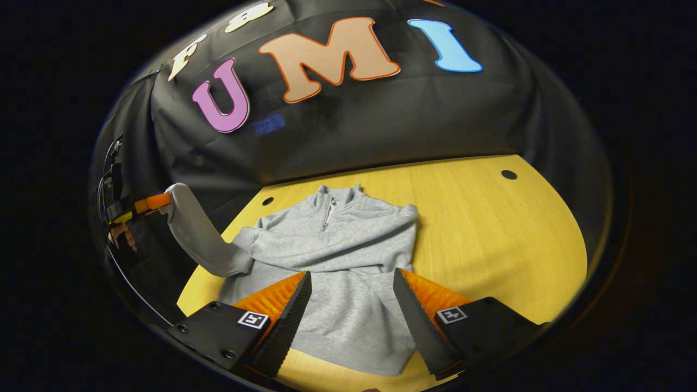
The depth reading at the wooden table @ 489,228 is 10.4 inches.
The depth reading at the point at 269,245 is 15.8 inches.
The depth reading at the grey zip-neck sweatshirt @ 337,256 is 12.3 inches.
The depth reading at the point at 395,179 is 20.6 inches.
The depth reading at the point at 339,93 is 17.3 inches.
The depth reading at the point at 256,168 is 26.0 inches.
